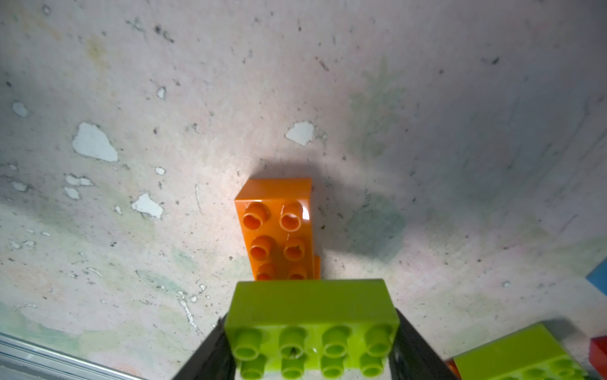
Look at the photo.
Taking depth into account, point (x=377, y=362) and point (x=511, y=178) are 0.095m apart.
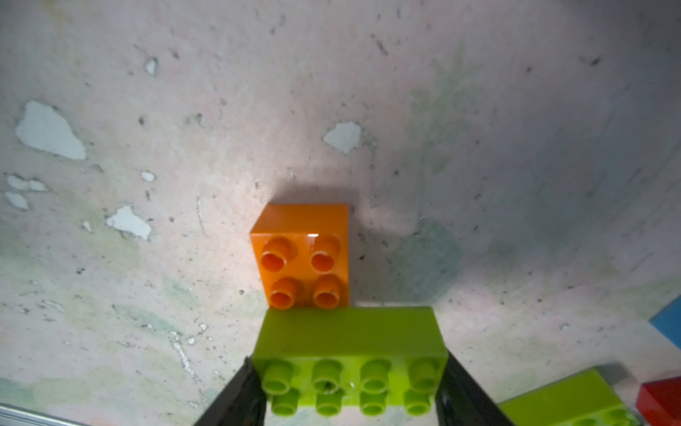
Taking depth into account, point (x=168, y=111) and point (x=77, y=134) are 0.035m apart.
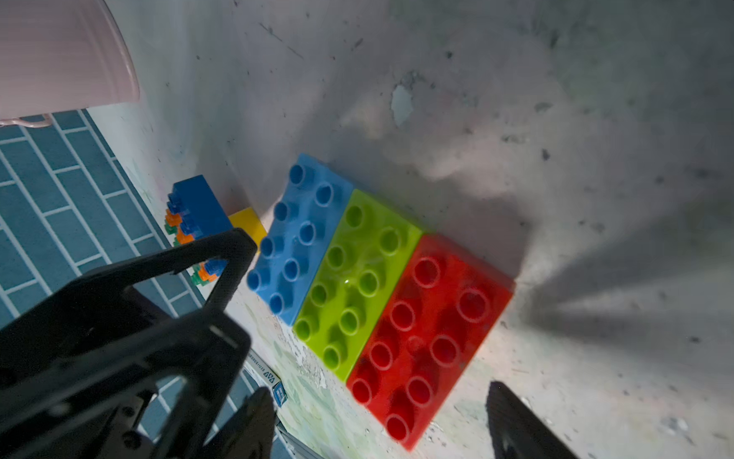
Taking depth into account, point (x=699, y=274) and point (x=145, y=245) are 0.726m apart.
